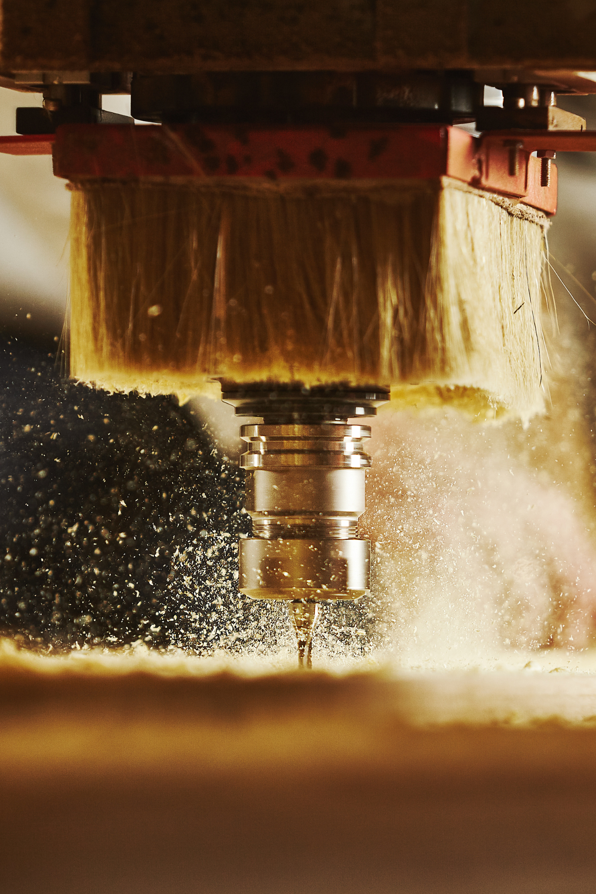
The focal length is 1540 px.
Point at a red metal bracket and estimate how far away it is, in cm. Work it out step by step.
Location: (301, 156)
Opposite edges: (54, 149), (555, 170)
Apparent size = √((555 - 54)² + (170 - 149)²) = 501 px
Actual size ≈ 18.1 cm
Distance from the camera = focal length × actual size / apparent size = 1540 × 18.1 / 501 = 55.6 cm
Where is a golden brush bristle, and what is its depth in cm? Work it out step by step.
Location: (307, 288)
Opposite edges: (71, 278), (539, 296)
Apparent size = √((539 - 71)² + (296 - 278)²) = 468 px
Actual size ≈ 17.7 cm
Distance from the camera = focal length × actual size / apparent size = 1540 × 17.7 / 468 = 58.2 cm
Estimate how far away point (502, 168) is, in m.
0.579
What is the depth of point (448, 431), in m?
0.801
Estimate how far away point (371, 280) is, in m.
0.578
